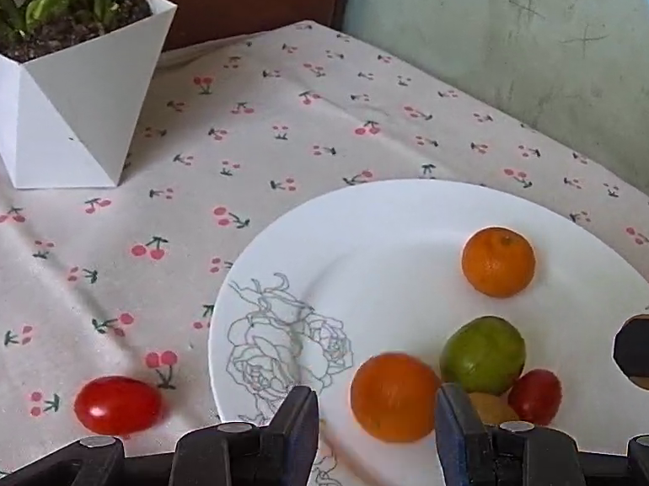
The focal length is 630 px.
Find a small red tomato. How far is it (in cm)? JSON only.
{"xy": [535, 396], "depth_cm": 22.1}
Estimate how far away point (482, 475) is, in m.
0.102
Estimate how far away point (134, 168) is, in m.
0.309
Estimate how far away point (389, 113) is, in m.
0.382
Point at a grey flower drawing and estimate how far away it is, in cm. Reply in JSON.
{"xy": [279, 347], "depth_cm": 22.8}
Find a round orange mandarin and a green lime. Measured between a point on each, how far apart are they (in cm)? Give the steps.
Round orange mandarin: pixel (394, 396), depth ≈ 20.7 cm
Green lime: pixel (481, 354), depth ≈ 22.0 cm
Offset across the image ≈ 3.3 cm
Depth offset = 22.0 - 20.7 = 1.3 cm
Total distance = √(offset across the image² + depth offset²) = √(3.3² + 1.3²) = 3.5 cm
